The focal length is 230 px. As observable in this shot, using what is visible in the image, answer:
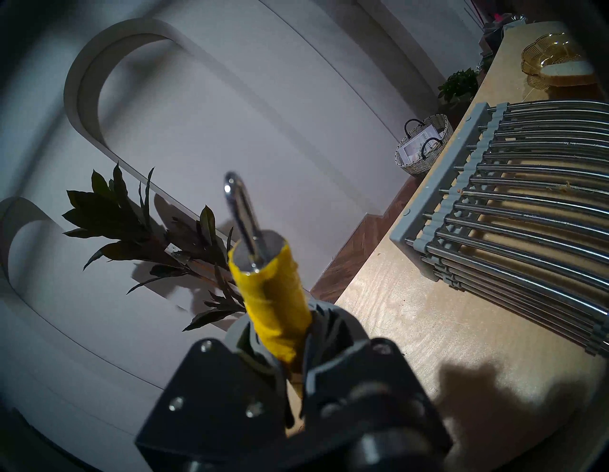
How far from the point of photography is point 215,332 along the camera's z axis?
162.8 centimetres

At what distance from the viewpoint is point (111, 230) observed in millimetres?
922

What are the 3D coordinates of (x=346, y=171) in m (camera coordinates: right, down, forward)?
(0.321, -0.428, 1.561)

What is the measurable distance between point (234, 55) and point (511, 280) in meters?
1.59

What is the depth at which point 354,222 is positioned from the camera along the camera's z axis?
1.85 metres

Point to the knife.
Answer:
(267,281)

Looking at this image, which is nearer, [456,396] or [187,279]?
[456,396]

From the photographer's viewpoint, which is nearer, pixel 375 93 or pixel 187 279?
pixel 187 279

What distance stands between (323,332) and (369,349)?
0.058 feet

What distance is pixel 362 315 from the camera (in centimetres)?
32.2

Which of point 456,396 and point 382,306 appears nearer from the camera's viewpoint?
point 456,396

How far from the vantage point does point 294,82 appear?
1341mm

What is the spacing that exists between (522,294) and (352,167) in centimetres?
153.4

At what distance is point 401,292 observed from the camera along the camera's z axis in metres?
0.29

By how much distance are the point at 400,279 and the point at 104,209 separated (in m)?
1.16

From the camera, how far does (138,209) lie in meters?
1.16

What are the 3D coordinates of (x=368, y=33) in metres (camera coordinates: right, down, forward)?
(0.549, -1.597, 1.601)

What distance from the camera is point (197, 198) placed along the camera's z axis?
1461 mm
